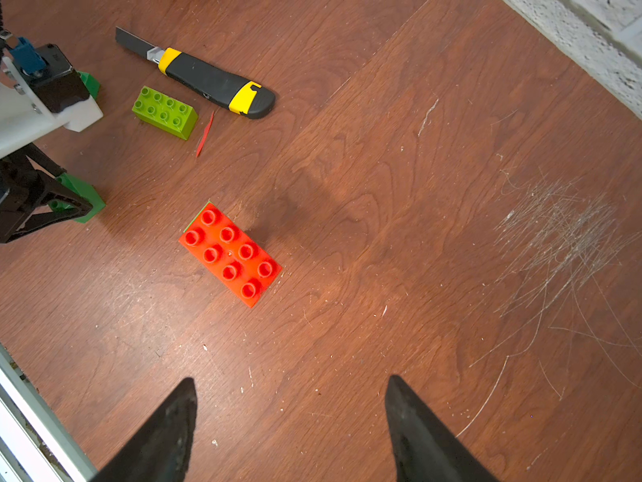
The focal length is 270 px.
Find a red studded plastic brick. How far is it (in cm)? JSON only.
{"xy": [216, 241], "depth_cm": 17.5}
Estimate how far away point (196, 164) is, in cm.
31.8
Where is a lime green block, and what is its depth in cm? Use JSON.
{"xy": [159, 110], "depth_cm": 30.6}
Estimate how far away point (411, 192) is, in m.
0.32
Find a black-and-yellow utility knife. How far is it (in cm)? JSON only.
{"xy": [229, 90], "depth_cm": 31.1}
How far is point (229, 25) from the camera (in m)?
0.34
